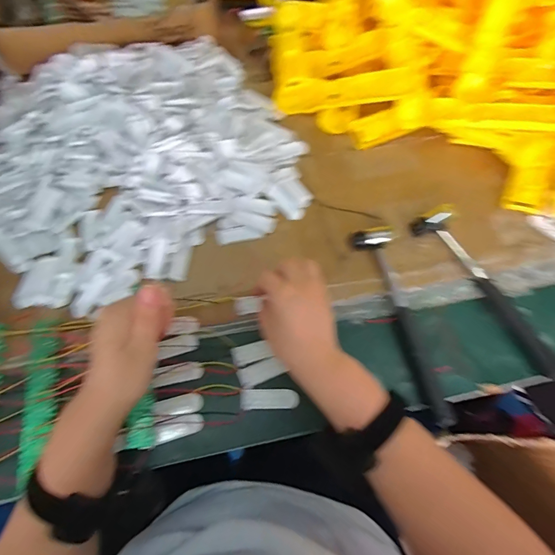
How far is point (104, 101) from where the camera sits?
461 millimetres

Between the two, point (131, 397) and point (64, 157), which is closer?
point (131, 397)

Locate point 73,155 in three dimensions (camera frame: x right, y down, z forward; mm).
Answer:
(-276, -164, 456)

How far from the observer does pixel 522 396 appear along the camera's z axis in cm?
69.9

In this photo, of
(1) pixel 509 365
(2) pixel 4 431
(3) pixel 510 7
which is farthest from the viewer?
(3) pixel 510 7

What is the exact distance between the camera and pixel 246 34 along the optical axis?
0.62m

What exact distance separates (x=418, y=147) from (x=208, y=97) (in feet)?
1.06

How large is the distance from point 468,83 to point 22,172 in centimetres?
63.5

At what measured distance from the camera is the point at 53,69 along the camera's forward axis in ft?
1.70

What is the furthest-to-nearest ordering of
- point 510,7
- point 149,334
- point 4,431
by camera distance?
point 510,7 → point 4,431 → point 149,334

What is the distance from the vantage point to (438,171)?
0.52m

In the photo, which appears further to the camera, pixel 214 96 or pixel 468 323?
pixel 214 96

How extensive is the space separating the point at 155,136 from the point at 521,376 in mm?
536

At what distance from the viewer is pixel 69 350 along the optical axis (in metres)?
0.39

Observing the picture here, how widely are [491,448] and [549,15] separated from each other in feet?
3.08

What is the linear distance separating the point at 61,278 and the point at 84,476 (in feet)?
0.77

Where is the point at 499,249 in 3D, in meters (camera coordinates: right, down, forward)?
(0.286, -0.037, 0.474)

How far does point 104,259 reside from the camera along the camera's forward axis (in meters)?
0.43

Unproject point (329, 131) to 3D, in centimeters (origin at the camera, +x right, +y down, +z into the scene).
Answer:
(7.8, -22.2, 53.7)

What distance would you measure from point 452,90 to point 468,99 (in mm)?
26

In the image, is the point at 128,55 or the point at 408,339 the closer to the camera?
the point at 408,339

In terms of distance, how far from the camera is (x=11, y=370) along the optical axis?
1.267ft

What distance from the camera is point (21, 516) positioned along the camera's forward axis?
27.3cm
